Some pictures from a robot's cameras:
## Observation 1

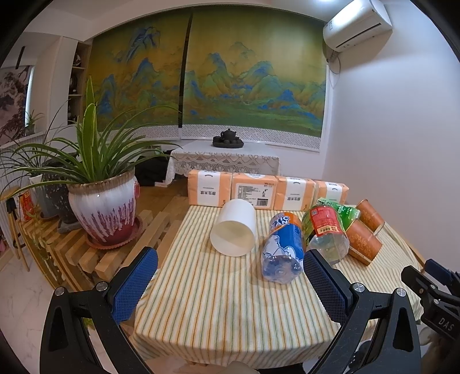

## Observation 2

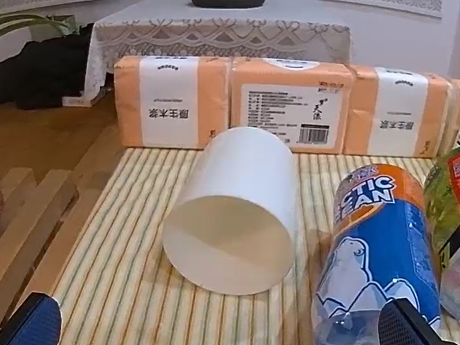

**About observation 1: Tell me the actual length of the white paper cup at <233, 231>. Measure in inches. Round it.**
In the real world, the longest dimension of the white paper cup at <233, 231> is about 4 inches.

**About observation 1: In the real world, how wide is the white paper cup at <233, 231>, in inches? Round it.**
From the image, the width of the white paper cup at <233, 231> is estimated at 3 inches.

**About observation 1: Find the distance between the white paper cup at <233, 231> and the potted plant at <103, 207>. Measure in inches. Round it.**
The segment joining the white paper cup at <233, 231> and the potted plant at <103, 207> has a length of 9 inches.

